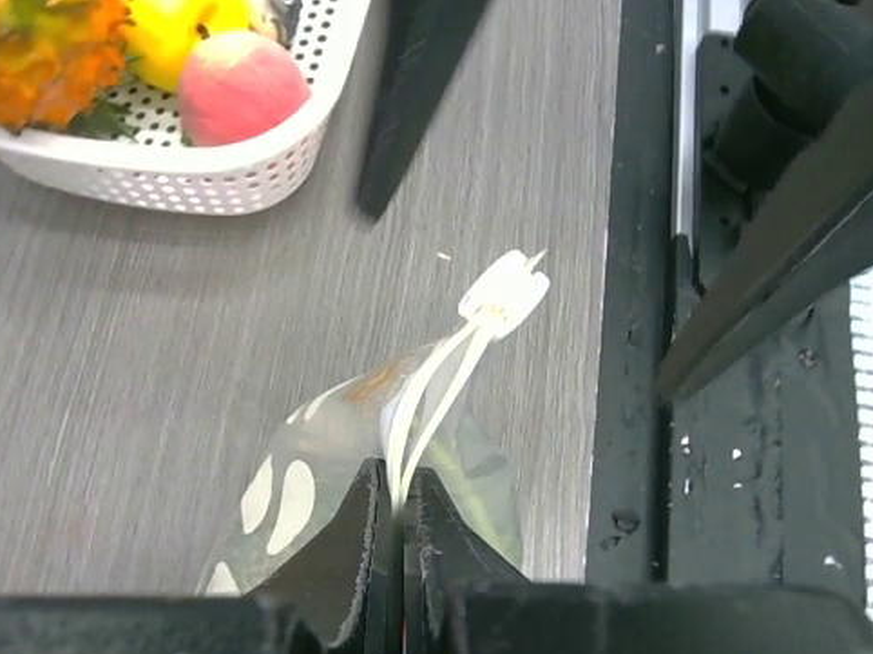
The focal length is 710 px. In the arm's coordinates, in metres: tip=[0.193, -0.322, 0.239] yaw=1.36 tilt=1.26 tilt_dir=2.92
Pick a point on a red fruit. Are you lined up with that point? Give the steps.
Red fruit: at (243, 82)
Where the gripper would land if lowered straight down: (400, 480)
Offset right in the image ≈ -0.077 m
Offset up in the image ≈ 0.244 m
Image right, in the arm's axes = (cos(yaw), sin(yaw)) = (cos(1.36), sin(1.36)) = (0.209, 0.978)
Image up, in the arm's axes = (-sin(yaw), cos(yaw)) = (-0.978, 0.209)
Move = offset right * image right + offset up * image up = -0.077 * (0.209, 0.978) + 0.244 * (-0.978, 0.209) = (-0.255, -0.024) m
Target = tip + move = (0.193, -0.322) + (-0.255, -0.024) = (-0.062, -0.346) m
Length of the move = sqrt((-0.255)^2 + (-0.024)^2) = 0.256 m
Lined up (within 0.02 m)? 0.256 >= 0.02, so no
